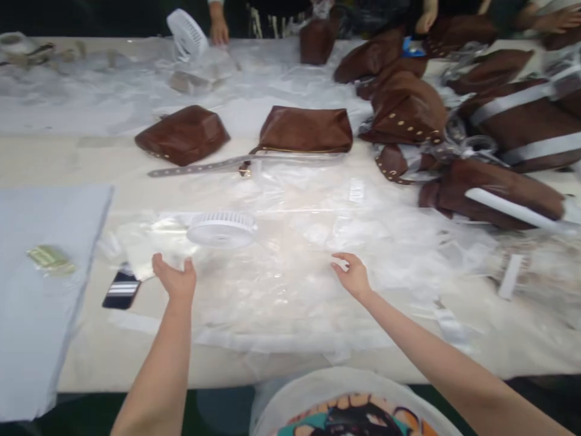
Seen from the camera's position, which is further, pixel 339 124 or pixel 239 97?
pixel 239 97

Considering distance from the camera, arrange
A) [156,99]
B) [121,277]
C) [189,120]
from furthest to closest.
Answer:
[156,99]
[189,120]
[121,277]

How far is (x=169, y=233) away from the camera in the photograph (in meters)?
0.575

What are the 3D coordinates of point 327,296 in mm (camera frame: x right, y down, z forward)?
(103, 297, 543)

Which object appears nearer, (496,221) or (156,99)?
(496,221)

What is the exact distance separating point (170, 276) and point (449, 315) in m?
0.736

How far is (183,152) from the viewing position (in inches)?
25.19

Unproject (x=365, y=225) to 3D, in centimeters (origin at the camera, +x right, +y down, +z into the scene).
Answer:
(24.6, 3.4, 63.6)

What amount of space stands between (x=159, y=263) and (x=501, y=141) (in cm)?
103.2

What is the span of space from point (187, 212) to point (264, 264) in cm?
33.7

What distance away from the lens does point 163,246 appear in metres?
0.565

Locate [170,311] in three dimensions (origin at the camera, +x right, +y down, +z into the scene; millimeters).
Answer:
(-234, 243, 362)

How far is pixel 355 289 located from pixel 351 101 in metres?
1.012

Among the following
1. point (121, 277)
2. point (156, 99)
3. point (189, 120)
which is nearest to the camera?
point (121, 277)

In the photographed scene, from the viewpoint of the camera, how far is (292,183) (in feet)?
2.258

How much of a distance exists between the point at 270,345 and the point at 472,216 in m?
0.736

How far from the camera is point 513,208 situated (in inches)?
19.22

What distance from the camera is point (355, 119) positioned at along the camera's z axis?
80.5 centimetres

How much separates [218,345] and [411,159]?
3.097ft

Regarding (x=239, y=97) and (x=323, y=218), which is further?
(x=239, y=97)

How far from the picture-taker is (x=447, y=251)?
0.571 m

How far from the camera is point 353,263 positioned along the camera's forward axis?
466 millimetres

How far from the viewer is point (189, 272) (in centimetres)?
43.8
